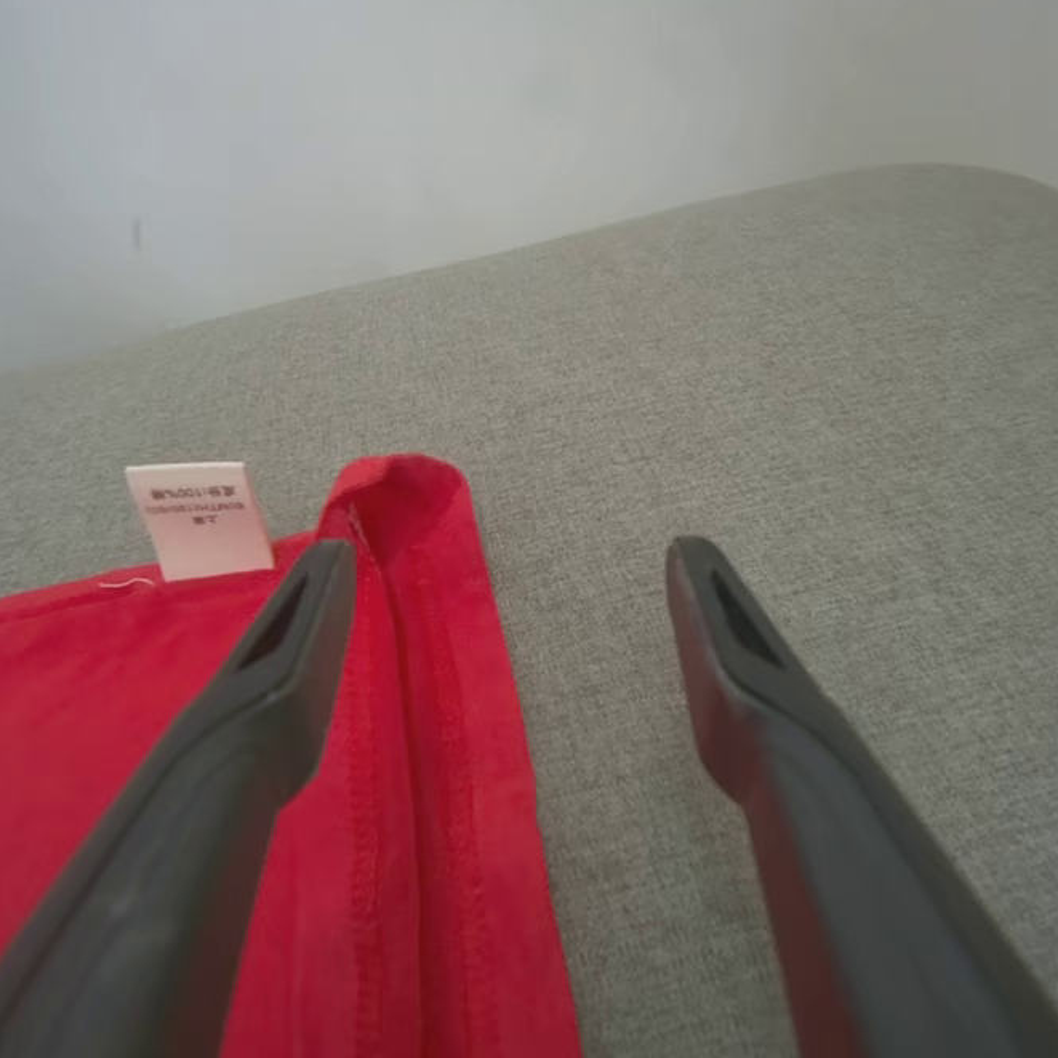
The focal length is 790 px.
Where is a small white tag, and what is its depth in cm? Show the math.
Location: (200, 519)
Edge pixels: (145, 525), (260, 509)
Apparent size = √((260 - 145)² + (525 - 509)²) = 116 px
Physical size ≈ 2.6 cm
Distance from the camera = focal length · physical size / apparent size = 790 · 2.6 / 116 = 17.7 cm
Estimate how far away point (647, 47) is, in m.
0.436
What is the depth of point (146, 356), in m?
0.293
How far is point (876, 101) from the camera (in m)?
0.476
